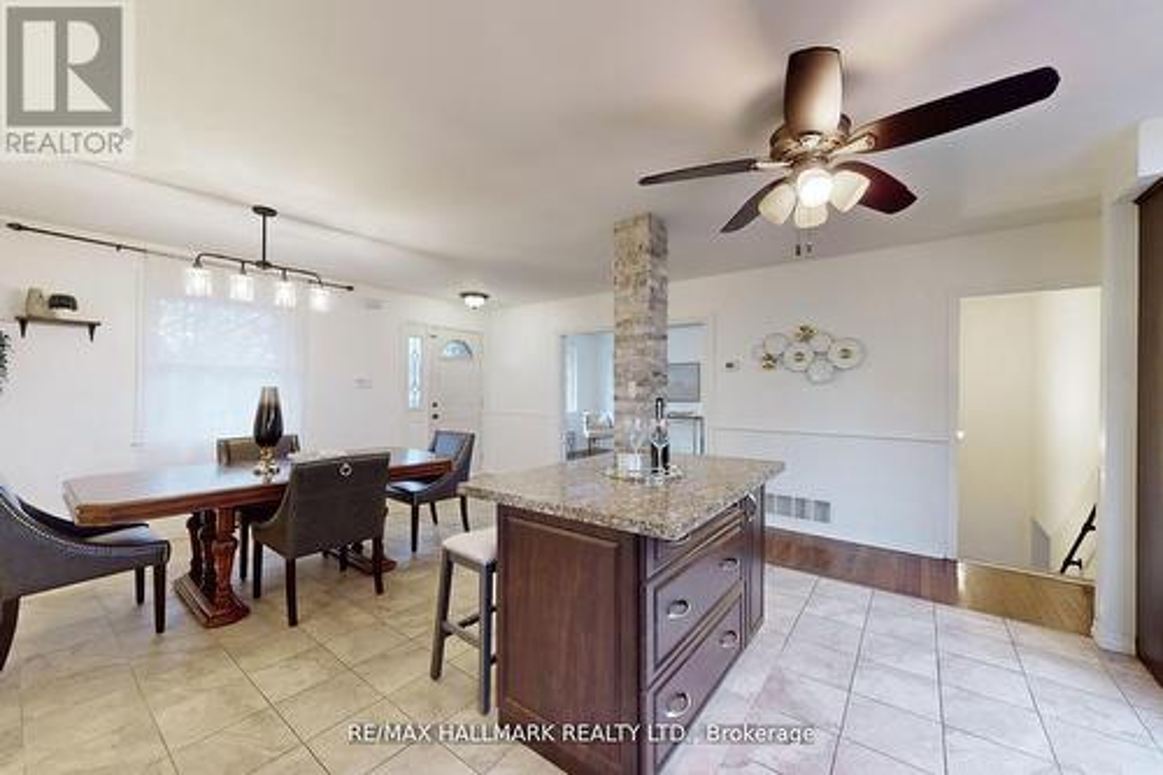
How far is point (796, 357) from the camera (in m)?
4.312
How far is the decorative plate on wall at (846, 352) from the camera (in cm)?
406.6
